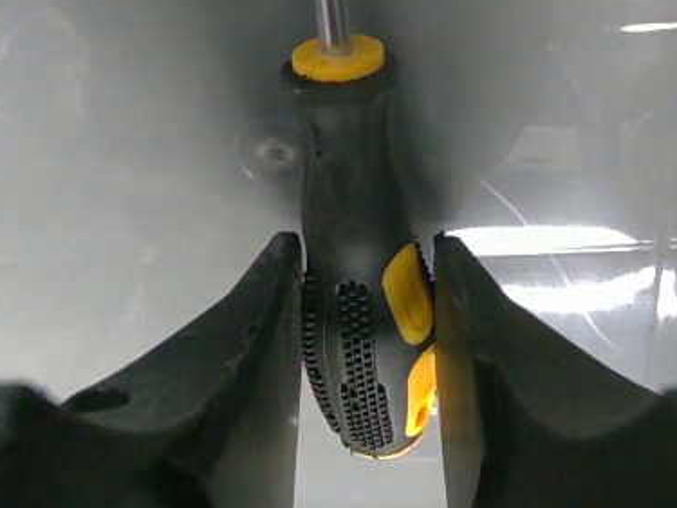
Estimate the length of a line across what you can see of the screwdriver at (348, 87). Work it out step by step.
Actual size ≈ 1.7 cm
Edges: (290, 91), (397, 84)
Size in the image = √((397 - 290)² + (91 - 84)²) = 107 px
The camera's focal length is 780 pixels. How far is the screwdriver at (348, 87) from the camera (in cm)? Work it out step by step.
Distance from the camera = focal length × actual size / size in the image = 780 × 1.7 / 107 = 12.4 cm
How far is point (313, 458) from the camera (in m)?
0.212
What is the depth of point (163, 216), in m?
0.166
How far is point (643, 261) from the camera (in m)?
0.164
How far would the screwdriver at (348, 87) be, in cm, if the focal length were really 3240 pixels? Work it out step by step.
Distance from the camera = focal length × actual size / size in the image = 3240 × 1.7 / 107 = 51.5 cm
